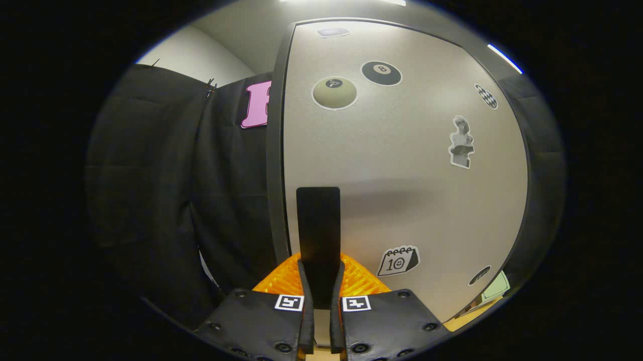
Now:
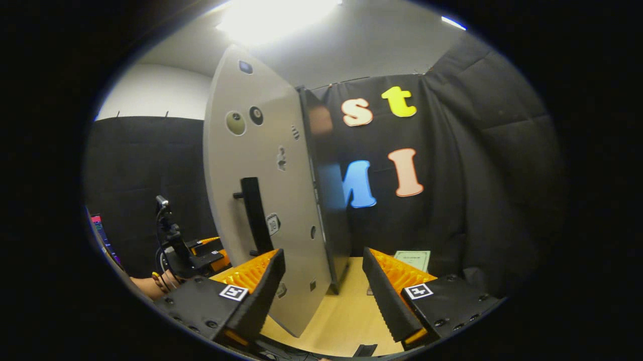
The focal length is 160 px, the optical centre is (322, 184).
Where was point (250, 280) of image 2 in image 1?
on the gripper
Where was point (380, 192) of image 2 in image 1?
hidden
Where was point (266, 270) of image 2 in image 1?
on the gripper
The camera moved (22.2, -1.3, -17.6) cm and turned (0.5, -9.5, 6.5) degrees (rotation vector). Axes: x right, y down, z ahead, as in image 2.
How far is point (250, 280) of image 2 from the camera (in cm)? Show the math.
In image 1: it moves with the camera, so can't triangulate
Depth ≈ 8.3 cm
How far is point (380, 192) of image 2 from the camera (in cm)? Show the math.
In image 1: hidden, so can't triangulate
Depth ≈ 83.3 cm
